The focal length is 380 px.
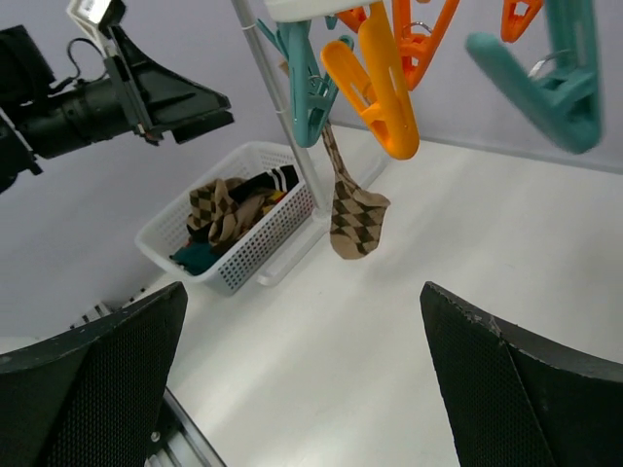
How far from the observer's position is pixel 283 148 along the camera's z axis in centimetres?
80.6

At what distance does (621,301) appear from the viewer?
469 millimetres

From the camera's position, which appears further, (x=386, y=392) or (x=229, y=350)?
(x=229, y=350)

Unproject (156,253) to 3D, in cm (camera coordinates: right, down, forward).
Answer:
(-28.5, 3.1, 69.8)

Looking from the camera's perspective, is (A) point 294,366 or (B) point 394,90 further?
(A) point 294,366

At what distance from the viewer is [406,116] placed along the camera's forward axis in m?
0.157

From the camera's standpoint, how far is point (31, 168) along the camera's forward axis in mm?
379

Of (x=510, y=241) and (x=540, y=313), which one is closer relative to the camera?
(x=540, y=313)

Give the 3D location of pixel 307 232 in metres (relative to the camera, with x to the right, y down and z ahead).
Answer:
(-0.008, -0.009, 0.731)

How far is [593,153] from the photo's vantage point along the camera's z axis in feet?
2.092

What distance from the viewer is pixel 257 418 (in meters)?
0.522

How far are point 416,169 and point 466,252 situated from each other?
0.245 meters

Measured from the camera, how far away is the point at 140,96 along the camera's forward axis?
1.170 ft

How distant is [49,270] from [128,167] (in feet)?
0.835

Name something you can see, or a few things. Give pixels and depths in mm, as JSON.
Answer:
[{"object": "white basket", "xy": [255, 255], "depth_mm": 686}]

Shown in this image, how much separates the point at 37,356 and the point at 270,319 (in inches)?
22.41

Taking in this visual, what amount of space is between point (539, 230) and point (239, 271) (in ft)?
1.611

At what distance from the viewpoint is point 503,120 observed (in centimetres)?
71.2
